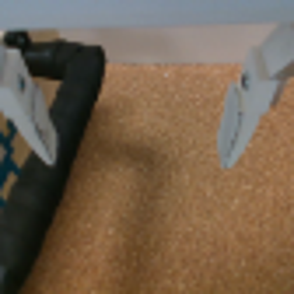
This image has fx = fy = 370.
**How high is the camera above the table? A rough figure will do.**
Approximately 14 inches

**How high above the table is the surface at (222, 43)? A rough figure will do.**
Approximately 1 inch

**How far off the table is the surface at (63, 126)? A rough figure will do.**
Approximately 6 inches

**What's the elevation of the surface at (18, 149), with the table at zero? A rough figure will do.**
Approximately 4 inches

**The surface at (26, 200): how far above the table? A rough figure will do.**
Approximately 6 inches

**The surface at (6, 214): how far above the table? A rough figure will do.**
Approximately 6 inches

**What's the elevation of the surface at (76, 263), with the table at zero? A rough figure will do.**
Approximately 0 inches

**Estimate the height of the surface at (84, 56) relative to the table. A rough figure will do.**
Approximately 6 inches

